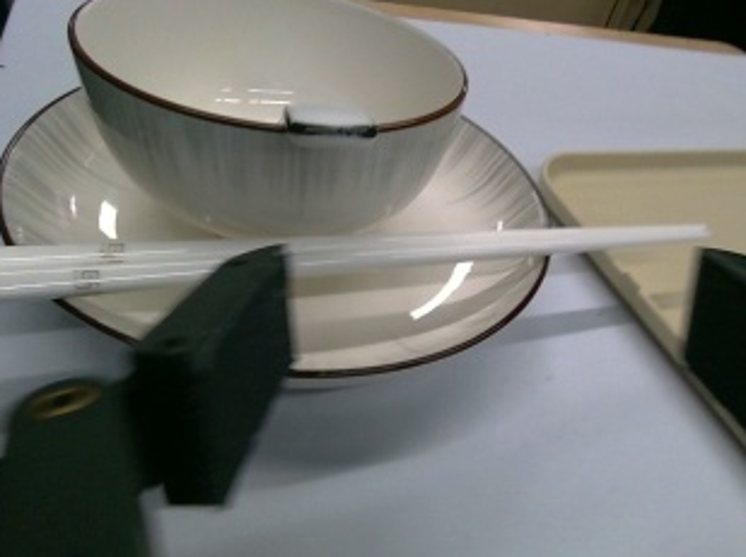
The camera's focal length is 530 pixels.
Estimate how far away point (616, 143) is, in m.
0.357
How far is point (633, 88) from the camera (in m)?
0.453
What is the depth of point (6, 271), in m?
0.099
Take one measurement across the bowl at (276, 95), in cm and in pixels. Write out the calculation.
Real size ≈ 9.7 cm
Edge pixels: (92, 108), (459, 108)
Size in the image = 459 - 92 = 367 px
